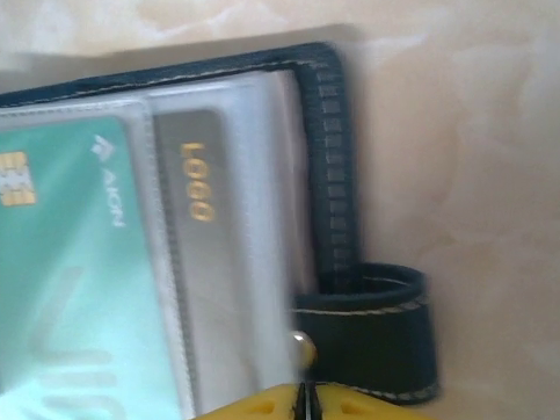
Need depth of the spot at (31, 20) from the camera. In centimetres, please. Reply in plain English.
The spot at (31, 20) lies at roughly 11.4 cm from the camera.
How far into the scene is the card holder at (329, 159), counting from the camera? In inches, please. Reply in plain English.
The distance from the camera to the card holder at (329, 159) is 3.2 in.
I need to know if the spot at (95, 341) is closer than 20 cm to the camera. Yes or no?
yes
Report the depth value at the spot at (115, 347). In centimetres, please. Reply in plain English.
From where the picture was taken, the spot at (115, 347) is about 10.0 cm away.
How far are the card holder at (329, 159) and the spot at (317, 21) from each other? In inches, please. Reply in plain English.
The vector from the card holder at (329, 159) to the spot at (317, 21) has a length of 1.0 in.
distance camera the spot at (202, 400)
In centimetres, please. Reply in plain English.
The depth of the spot at (202, 400) is 9.6 cm.
